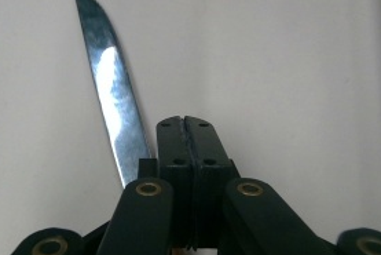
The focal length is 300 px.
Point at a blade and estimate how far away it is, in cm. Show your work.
Location: (112, 92)
Endpoints: (96, 88), (129, 79)
Apparent size = sqrt((129 - 96)^2 + (88 - 79)^2) = 34 px
Real size ≈ 1.4 cm
Depth = focal length * real size / apparent size = 300 * 1.4 / 34 = 12.4 cm
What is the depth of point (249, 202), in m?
0.070
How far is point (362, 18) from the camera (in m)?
0.115
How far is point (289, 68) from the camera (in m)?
0.115
